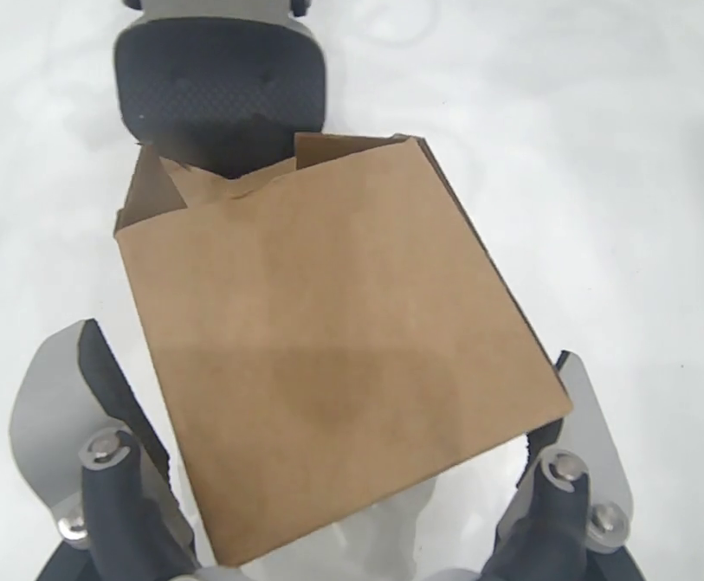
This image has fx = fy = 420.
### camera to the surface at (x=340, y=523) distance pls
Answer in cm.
The depth is 14.5 cm.

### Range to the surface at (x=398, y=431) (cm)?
It's 9.2 cm away.

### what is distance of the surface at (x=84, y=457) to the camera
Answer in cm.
The surface at (x=84, y=457) sits about 7.0 cm away.

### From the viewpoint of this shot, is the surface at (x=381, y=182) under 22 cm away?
Yes

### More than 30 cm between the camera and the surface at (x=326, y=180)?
No

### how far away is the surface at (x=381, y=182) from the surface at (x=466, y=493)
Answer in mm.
roughly 118 mm

